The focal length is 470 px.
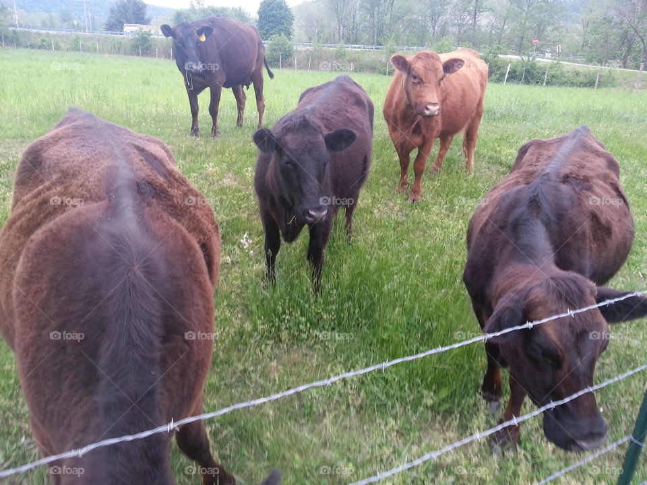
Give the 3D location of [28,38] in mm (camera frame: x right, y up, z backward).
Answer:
(-28547, 19738, -45219)

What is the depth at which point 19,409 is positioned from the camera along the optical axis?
9.68 feet

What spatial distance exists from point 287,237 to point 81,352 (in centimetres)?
278

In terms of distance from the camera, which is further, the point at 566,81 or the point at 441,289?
the point at 566,81

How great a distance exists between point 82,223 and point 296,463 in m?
1.74

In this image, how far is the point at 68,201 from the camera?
7.69ft

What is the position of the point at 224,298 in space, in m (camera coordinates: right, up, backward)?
(-0.89, -0.51, -4.20)

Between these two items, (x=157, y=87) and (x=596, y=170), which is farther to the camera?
(x=157, y=87)

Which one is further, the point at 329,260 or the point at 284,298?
the point at 329,260

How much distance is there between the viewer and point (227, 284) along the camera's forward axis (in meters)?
4.45

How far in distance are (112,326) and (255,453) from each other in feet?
4.98

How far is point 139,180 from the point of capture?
97.4 inches

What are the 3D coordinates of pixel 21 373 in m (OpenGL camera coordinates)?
(-1.19, -0.52, -1.85)

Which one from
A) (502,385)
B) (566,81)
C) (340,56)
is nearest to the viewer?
(502,385)

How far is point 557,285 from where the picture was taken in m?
2.25

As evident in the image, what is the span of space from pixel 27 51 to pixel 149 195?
4497 centimetres

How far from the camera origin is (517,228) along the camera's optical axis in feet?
9.86

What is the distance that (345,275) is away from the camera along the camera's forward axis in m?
4.33

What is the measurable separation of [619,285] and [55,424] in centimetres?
523

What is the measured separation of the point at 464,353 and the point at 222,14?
60927mm

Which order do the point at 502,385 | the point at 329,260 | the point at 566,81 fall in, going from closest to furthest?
the point at 502,385, the point at 329,260, the point at 566,81

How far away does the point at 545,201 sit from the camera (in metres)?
3.10

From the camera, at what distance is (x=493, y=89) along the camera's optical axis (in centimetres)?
2445
